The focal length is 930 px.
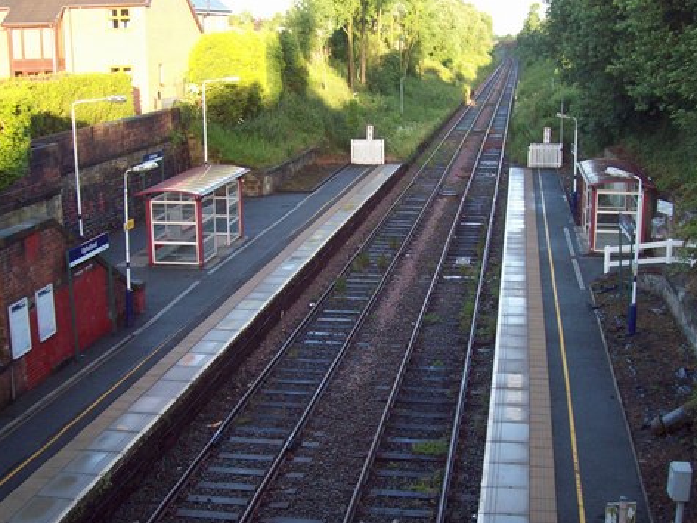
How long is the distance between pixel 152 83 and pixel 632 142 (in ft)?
66.5

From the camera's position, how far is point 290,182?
38801mm

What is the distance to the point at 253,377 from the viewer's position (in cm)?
1697

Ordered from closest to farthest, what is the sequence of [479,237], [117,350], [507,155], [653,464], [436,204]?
[653,464] → [117,350] → [479,237] → [436,204] → [507,155]

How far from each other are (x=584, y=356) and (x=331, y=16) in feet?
137

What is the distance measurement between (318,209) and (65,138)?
9959 mm

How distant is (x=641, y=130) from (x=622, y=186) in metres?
8.63

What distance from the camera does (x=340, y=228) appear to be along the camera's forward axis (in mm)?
28640

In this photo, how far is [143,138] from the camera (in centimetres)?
3139

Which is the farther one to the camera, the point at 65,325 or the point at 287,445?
the point at 65,325

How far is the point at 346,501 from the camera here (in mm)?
12286

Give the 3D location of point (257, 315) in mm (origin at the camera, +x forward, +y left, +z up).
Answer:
(19373, 1890, -1123)

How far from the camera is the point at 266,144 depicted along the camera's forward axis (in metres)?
38.4

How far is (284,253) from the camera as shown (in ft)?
83.8

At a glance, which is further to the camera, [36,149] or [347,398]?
[36,149]

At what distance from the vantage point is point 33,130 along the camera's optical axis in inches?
1070

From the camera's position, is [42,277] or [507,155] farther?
[507,155]

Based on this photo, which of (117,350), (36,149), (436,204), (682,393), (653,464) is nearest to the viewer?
(653,464)

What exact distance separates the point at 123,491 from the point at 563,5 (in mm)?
27700

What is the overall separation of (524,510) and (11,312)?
341 inches

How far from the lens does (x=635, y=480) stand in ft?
39.9

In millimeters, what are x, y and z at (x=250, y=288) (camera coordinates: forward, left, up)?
(21787, 2297, -640)

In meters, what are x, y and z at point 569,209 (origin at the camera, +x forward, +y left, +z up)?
(33.08, -7.85, 1.86)
